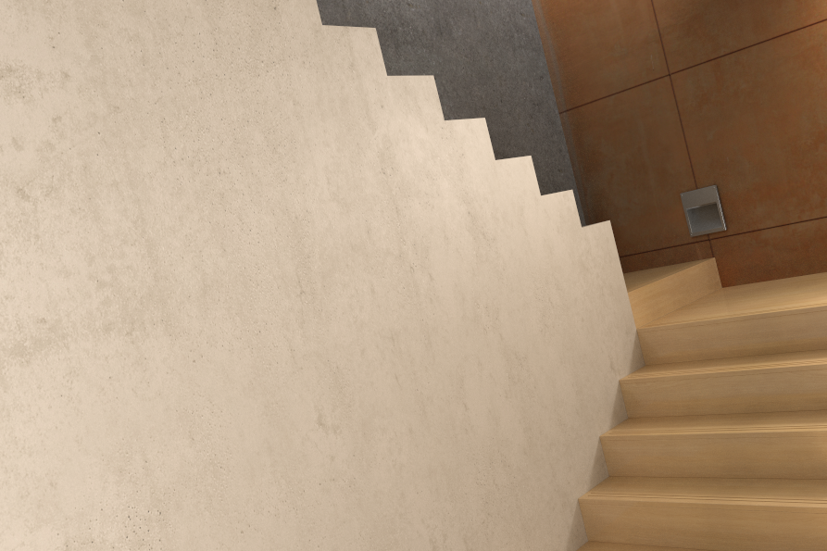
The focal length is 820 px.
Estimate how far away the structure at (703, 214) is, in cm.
472.1
